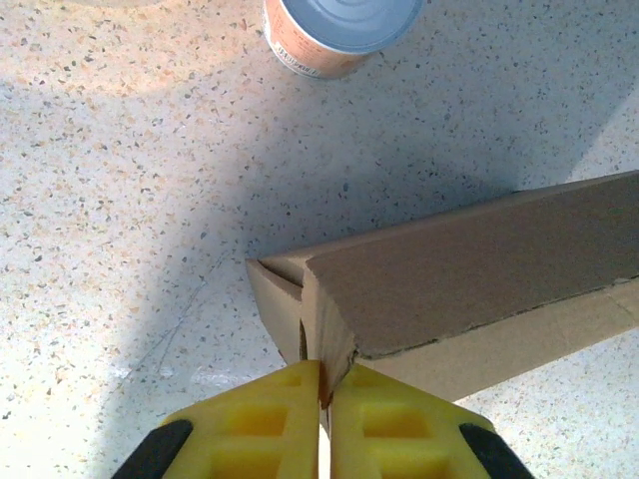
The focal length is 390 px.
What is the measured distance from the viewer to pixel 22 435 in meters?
0.23

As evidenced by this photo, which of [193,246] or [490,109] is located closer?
[193,246]

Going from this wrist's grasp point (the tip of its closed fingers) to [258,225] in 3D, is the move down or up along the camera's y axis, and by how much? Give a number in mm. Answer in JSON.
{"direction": "up", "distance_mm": 43}

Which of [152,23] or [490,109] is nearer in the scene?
[152,23]

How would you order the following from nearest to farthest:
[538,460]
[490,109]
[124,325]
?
[124,325]
[490,109]
[538,460]

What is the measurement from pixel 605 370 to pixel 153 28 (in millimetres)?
432

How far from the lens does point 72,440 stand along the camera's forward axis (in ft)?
0.79

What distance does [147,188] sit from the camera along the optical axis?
0.23 meters

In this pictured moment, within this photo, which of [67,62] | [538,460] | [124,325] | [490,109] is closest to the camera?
[67,62]

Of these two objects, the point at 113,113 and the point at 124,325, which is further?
the point at 124,325

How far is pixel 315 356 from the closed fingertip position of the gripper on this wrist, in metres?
0.007

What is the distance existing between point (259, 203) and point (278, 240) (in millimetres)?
27

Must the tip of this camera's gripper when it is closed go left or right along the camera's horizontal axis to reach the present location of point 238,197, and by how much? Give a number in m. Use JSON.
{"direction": "left", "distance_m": 0.051}

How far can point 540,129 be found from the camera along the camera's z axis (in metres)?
0.28

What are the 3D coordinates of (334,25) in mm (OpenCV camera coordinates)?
(7, -99, 178)

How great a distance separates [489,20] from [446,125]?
0.245 ft

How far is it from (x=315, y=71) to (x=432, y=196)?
115mm

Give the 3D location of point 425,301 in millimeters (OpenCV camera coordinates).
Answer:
(22, 13, 81)

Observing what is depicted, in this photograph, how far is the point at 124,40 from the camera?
0.21m

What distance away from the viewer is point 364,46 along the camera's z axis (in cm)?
18.3

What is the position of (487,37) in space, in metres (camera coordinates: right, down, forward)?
(0.113, -0.136, 0.260)

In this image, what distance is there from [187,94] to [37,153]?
0.09 metres

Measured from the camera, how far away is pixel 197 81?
8.79 inches

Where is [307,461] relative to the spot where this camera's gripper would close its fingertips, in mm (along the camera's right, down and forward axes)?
(-3, -3, -39)

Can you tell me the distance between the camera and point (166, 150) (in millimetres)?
226

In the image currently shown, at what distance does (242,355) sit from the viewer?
10.13 inches

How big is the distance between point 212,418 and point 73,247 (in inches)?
7.98
